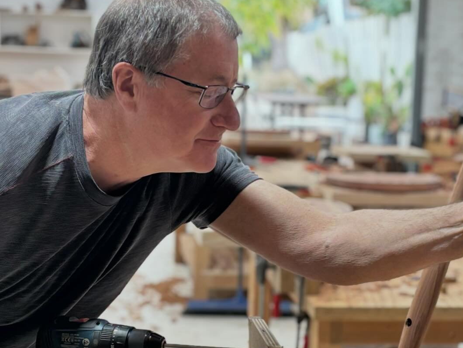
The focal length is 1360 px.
Input: how far is the short sleeve seen at column 208, row 190 from the man's glasses seen at column 212, row 91 in real life
(in cm)
Output: 27 cm.
Input: i need the depth for the surface at column 188, row 184
(in cm)
Output: 205 cm.
Input: I want to know how far the man's glasses is from the camera. (in cm)
Output: 183 cm.
Input: Is the short sleeve seen at column 208, row 190 nearer than 100 cm to the camera or not? Yes or no?
Output: No.
Input: Compute the depth of the surface at column 270, row 196 in camera coordinates. (in cm)
Output: 210 cm.
Input: In three-dimensional space, how far apart are the surface at column 188, row 184 and the surface at column 347, row 249? (in cm)
Output: 26 cm.
Input: How much distance separates the camera from the surface at column 201, row 80? (in cm)
Output: 182 cm.
Input: How far does the camera sit from the surface at column 347, row 249? (in cm)
Output: 206 cm.
